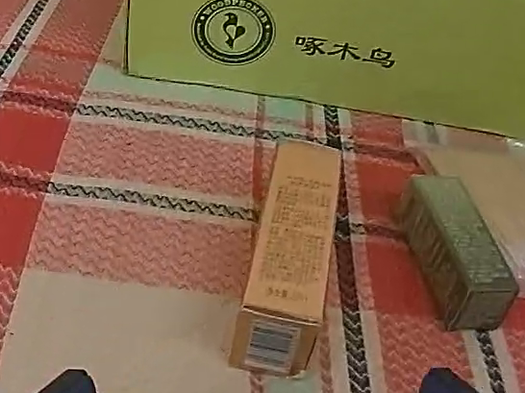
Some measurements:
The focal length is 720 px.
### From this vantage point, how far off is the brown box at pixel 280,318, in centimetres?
About 20.2 cm.

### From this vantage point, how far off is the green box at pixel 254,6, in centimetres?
About 29.8 cm.

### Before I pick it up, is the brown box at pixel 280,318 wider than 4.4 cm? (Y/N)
N.

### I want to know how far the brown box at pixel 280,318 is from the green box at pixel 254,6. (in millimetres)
About 152 mm.

